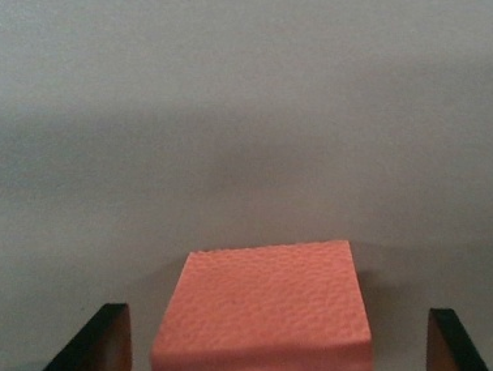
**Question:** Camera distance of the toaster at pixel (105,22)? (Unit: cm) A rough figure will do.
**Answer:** not in view

